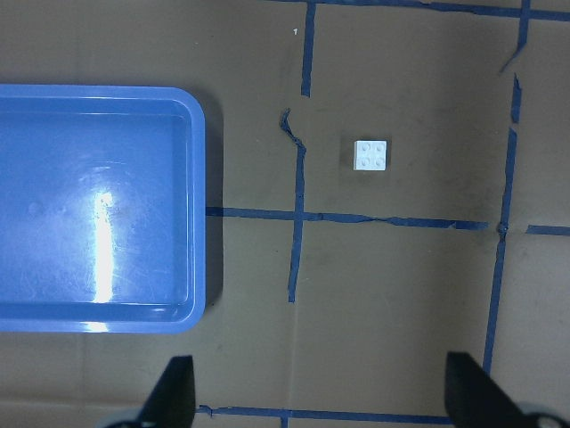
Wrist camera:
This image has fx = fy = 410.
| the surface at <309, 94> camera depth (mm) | 461 |
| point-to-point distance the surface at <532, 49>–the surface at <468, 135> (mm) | 118 |
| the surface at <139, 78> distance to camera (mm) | 456 |
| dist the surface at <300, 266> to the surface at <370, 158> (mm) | 147 |
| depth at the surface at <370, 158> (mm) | 450 |
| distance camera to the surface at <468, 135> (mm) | 469 |
